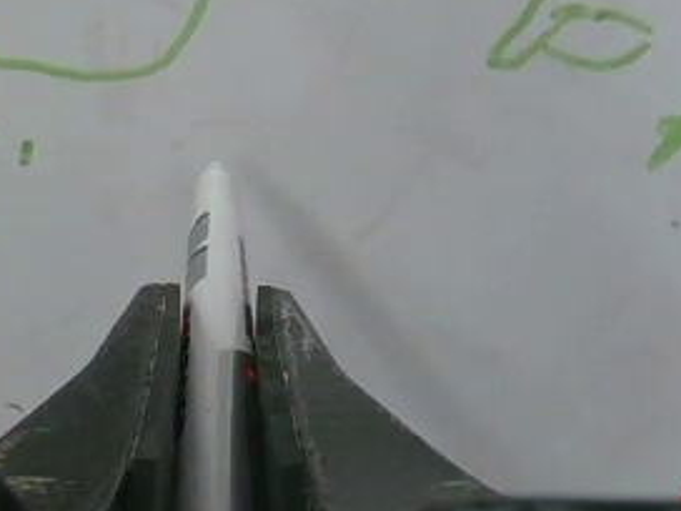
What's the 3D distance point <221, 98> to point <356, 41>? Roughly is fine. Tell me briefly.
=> About 0.03 m.
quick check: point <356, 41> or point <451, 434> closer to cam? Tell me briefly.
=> Point <356, 41>, it seems.
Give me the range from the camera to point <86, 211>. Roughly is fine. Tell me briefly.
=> Around 0.24 m.
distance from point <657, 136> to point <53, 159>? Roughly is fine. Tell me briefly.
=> Roughly 0.14 m in a straight line.
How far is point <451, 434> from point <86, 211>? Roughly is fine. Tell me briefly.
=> About 0.11 m, straight-line.
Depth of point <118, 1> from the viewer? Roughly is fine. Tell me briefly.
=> About 0.22 m from the camera.
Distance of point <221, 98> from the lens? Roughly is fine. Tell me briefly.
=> Approximately 0.23 m.
